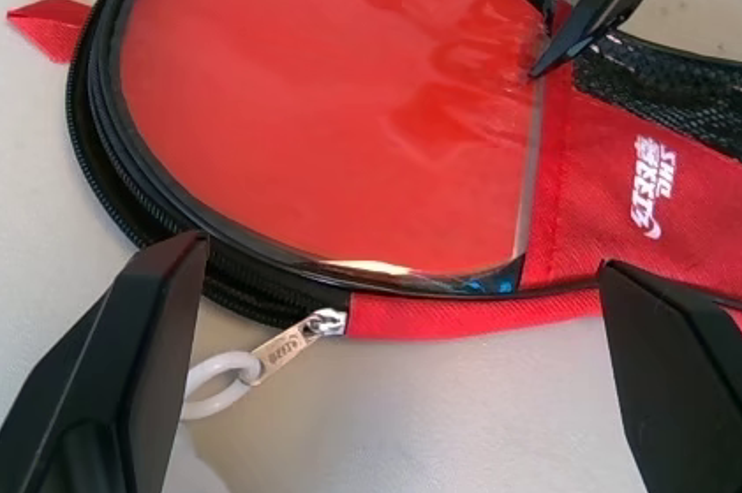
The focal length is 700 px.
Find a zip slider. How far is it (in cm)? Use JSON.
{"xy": [328, 321], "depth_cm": 21.7}
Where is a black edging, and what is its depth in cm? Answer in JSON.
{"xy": [277, 293], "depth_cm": 21.7}
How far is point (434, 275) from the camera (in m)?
0.227
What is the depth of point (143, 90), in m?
0.233
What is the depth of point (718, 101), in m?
0.286
